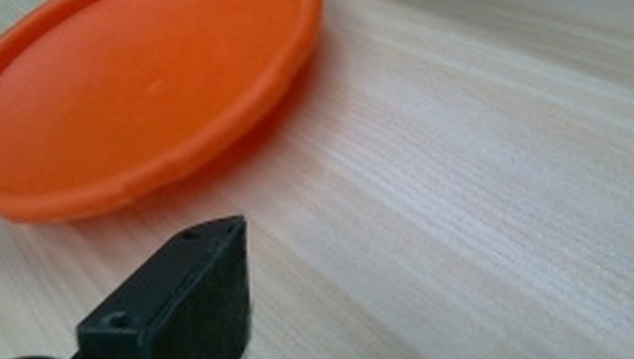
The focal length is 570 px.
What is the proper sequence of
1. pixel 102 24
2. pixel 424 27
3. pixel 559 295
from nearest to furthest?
pixel 559 295, pixel 424 27, pixel 102 24

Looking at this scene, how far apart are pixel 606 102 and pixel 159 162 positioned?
13.2 centimetres

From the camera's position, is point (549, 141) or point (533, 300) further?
point (549, 141)

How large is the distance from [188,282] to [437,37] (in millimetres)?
151

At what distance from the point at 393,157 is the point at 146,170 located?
72 millimetres

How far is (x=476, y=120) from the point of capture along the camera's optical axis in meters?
0.172

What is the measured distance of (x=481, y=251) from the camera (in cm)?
14.6

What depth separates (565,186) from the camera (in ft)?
0.487

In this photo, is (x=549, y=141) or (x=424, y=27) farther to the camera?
(x=424, y=27)

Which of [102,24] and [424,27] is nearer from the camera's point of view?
[424,27]

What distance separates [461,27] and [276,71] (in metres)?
0.068

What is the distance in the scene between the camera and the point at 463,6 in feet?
0.672

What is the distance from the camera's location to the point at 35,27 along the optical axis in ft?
0.866

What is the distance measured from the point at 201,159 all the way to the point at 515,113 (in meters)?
0.096

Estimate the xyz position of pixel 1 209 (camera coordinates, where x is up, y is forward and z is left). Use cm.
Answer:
(-1.0, 18.6, 9.5)

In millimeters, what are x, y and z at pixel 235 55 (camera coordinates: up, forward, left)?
(47, 225, 30)

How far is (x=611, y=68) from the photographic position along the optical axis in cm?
16.5

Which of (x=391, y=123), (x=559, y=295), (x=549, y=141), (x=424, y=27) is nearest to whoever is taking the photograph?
(x=559, y=295)

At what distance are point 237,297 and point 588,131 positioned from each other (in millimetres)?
116

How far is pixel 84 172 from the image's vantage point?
0.207 meters

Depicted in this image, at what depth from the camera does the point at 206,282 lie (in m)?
0.081

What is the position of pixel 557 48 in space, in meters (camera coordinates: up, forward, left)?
(0.043, 0.178, -0.079)

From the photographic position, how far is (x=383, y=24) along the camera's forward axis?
215mm
